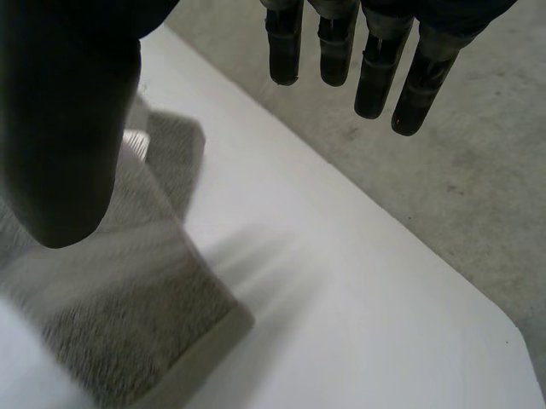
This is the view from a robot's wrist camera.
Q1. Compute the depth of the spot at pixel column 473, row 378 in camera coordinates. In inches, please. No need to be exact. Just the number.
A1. 15

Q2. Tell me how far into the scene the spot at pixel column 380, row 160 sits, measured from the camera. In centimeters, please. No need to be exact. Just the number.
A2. 63

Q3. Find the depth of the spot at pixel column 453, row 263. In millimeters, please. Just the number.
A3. 604

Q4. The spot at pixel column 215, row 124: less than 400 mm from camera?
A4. No.

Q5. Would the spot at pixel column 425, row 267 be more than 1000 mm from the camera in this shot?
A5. No.

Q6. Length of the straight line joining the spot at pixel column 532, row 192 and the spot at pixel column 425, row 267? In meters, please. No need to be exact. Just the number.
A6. 0.21

